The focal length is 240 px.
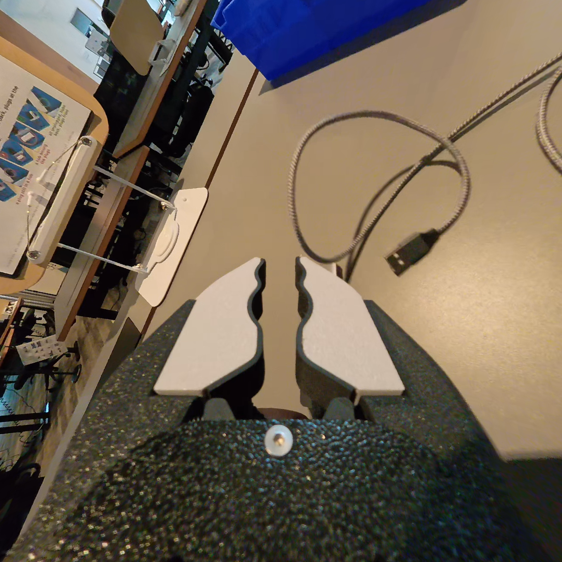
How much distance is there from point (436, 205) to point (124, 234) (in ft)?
5.97

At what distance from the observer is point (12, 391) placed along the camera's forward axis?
4063 millimetres

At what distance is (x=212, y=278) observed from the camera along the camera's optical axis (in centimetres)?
31.9

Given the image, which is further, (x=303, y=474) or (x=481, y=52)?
(x=481, y=52)

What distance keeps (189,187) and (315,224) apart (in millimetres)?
354

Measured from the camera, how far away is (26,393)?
444.4 cm

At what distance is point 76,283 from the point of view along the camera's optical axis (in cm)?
144.4

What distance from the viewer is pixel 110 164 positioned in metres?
2.36

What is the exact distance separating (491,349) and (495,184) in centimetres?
9.9

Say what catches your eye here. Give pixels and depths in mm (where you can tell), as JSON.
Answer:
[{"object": "black USB plug", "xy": [409, 250], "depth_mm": 161}, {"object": "blue bin", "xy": [304, 33], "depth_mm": 291}, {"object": "grey braided cable", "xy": [296, 157]}, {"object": "white stand", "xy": [170, 243], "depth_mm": 430}, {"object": "beige table", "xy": [456, 334], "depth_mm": 135}]

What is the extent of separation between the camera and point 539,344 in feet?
0.37

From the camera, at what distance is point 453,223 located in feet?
0.50

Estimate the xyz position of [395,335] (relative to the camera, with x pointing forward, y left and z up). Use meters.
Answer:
(0.081, -0.039, -0.019)

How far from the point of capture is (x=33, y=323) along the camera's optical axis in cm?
446.9

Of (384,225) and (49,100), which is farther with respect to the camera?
(49,100)

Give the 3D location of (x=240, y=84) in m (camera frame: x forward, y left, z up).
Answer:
(0.469, 0.081, 0.390)

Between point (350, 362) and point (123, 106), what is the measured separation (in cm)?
260.5

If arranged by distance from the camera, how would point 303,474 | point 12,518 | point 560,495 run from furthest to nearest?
point 12,518 → point 560,495 → point 303,474
